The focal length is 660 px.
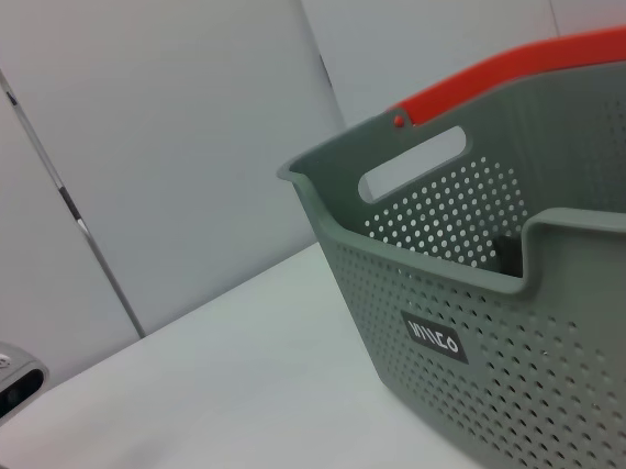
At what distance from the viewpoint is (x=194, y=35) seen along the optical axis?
0.832 metres

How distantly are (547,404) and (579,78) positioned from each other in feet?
0.993

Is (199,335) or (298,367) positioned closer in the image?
(298,367)

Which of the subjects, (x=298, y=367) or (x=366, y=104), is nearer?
(x=298, y=367)

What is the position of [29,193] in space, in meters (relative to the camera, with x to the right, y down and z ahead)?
(-0.339, -0.049, 0.798)

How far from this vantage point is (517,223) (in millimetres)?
597

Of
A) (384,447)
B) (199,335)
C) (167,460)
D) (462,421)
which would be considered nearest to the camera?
(462,421)

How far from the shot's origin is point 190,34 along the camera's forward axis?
2.723 ft

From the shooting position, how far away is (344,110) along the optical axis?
2.993ft

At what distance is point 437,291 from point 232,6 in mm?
615

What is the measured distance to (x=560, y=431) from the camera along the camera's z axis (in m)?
0.311

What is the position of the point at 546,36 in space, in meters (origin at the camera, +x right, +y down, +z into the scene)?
(0.194, -0.165, 0.560)

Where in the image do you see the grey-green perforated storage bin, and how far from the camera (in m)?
(521, 333), 0.298 m

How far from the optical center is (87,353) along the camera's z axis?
86.1 centimetres

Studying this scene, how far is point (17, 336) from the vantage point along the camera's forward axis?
82.6 centimetres

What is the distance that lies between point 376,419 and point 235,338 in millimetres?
265

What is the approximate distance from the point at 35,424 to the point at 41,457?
83mm

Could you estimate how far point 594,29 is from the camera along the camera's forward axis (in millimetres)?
515
